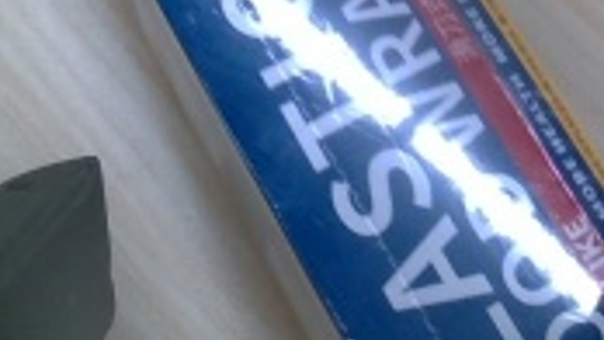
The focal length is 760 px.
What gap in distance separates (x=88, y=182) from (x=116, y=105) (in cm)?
7.3

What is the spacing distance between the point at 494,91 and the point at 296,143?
31mm

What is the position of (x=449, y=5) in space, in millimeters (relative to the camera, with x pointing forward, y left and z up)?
(114, -23, 26)

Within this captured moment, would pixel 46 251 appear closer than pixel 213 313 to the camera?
Yes

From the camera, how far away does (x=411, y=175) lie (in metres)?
0.108

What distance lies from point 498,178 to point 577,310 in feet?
0.070

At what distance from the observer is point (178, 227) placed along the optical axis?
6.21 inches

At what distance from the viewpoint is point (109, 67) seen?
16.7 cm

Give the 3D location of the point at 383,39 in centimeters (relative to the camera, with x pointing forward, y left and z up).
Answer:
(11.3, -1.3, 2.0)

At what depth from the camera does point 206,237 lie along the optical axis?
15.7cm

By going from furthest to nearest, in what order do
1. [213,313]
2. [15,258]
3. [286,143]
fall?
1. [213,313]
2. [286,143]
3. [15,258]

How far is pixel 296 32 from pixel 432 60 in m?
0.021

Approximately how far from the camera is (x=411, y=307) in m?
0.105

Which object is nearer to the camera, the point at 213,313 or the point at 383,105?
the point at 383,105

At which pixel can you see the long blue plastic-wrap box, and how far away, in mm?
(393, 147), 109 mm

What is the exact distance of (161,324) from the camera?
15.2 centimetres

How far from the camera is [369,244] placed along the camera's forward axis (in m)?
0.107

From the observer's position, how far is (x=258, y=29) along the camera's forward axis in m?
0.114
